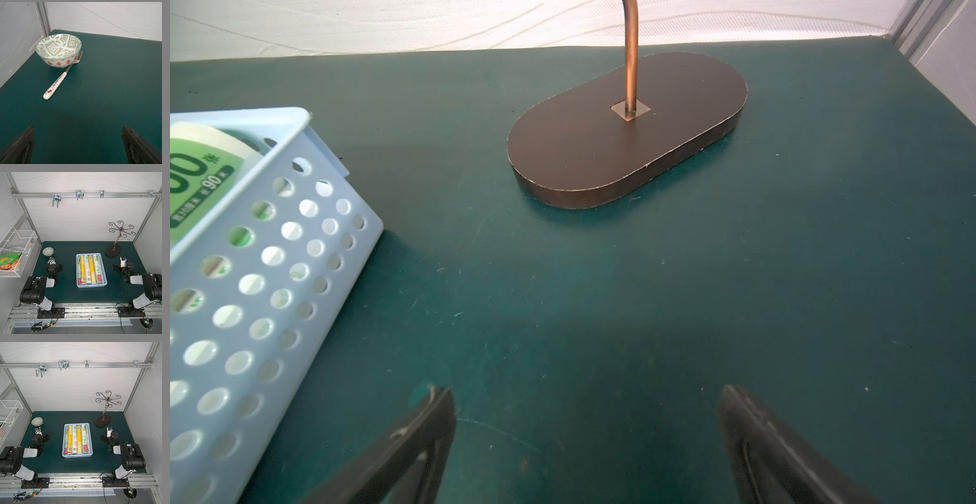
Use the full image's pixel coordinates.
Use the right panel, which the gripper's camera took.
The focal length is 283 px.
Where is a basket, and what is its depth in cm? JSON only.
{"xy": [244, 117], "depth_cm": 16.5}
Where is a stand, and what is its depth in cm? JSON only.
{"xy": [606, 144], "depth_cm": 23.3}
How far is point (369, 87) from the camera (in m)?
0.36
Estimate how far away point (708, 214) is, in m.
0.21
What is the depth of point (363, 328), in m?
0.18
